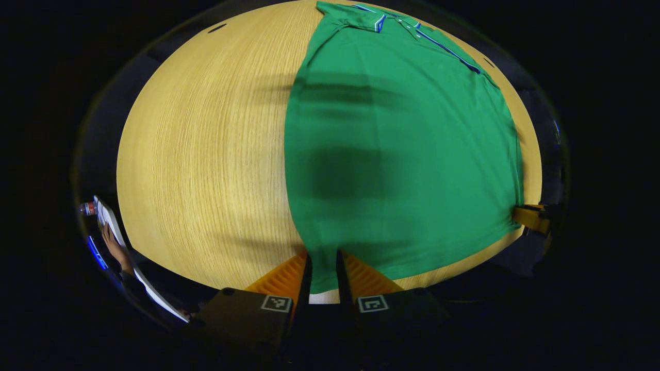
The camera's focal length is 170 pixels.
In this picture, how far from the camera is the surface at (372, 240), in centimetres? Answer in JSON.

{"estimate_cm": 16.5}

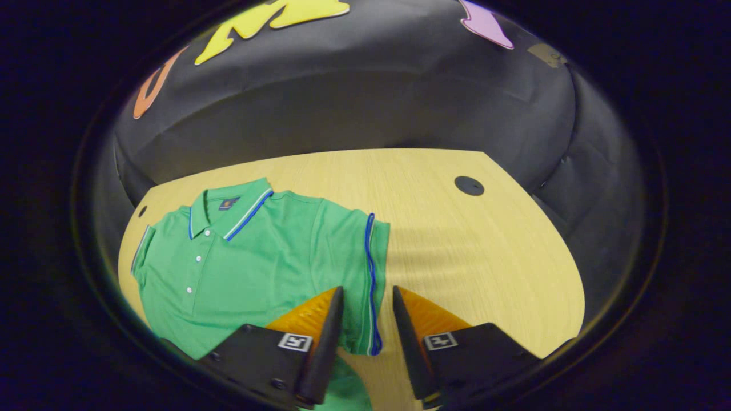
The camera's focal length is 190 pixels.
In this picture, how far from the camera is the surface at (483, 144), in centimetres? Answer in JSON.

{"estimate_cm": 35.7}

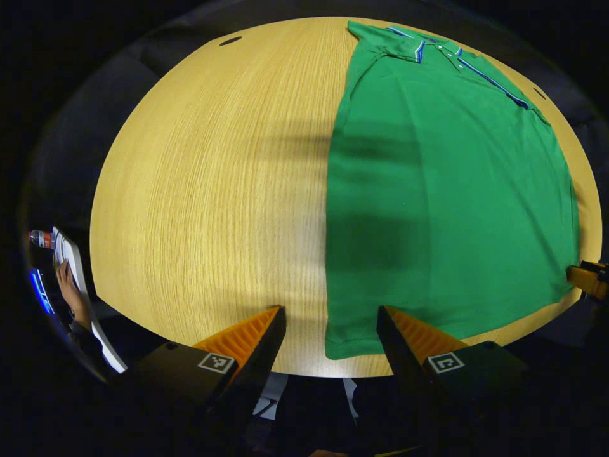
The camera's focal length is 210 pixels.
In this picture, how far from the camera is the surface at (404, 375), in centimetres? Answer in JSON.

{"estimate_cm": 7.5}

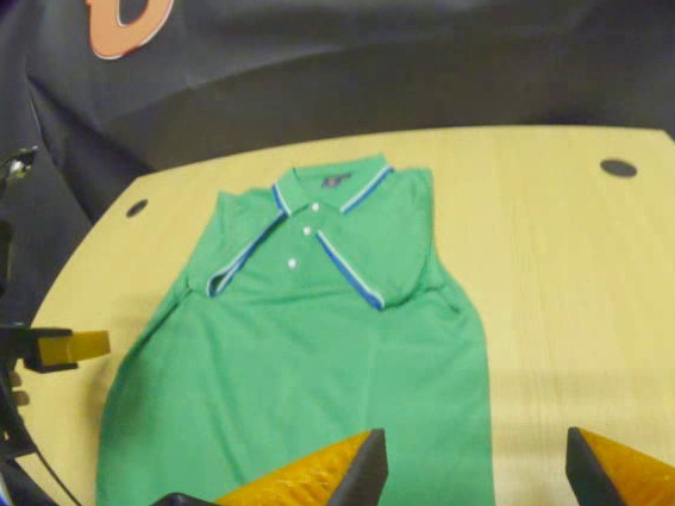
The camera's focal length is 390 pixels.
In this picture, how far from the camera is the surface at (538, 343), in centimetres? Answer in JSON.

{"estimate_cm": 25.8}

